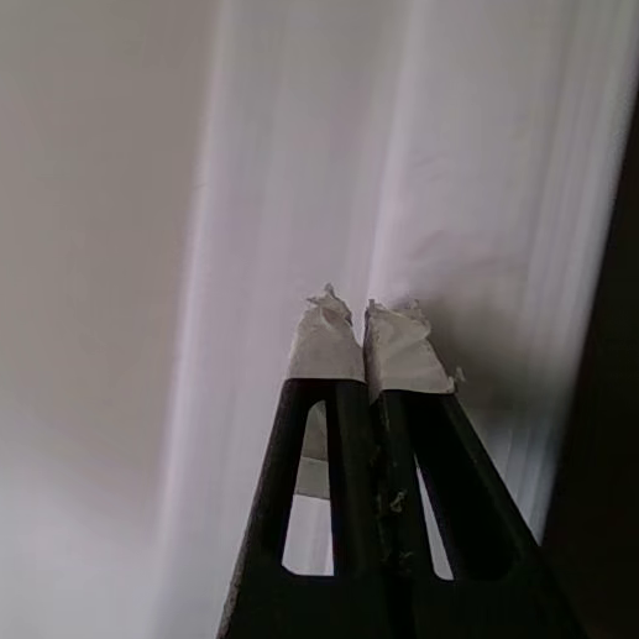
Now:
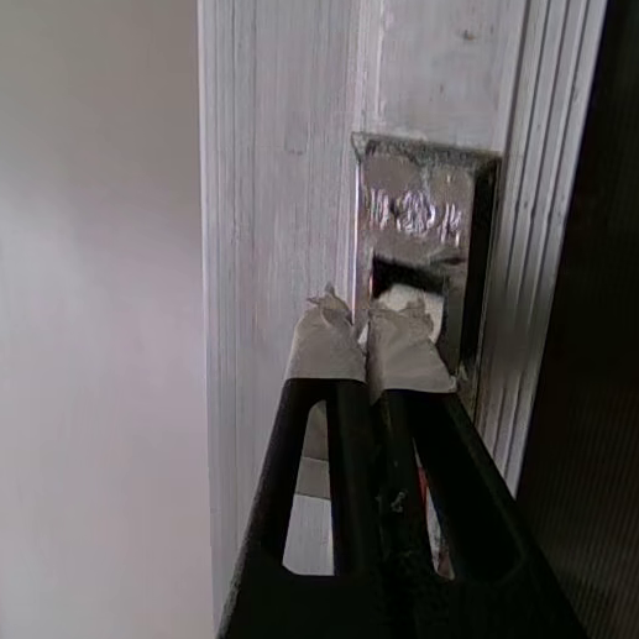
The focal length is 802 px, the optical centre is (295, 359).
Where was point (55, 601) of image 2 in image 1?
out of view
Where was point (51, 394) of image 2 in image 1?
out of view
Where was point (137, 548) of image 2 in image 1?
out of view
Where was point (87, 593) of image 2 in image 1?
out of view
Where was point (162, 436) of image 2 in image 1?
out of view
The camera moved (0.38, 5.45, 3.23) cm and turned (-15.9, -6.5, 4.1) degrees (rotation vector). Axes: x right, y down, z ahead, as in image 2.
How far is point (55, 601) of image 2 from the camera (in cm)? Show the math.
In image 1: out of view, so can't triangulate
Depth ≈ 79.2 cm
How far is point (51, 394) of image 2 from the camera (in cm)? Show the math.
In image 1: out of view, so can't triangulate
Depth ≈ 63.0 cm
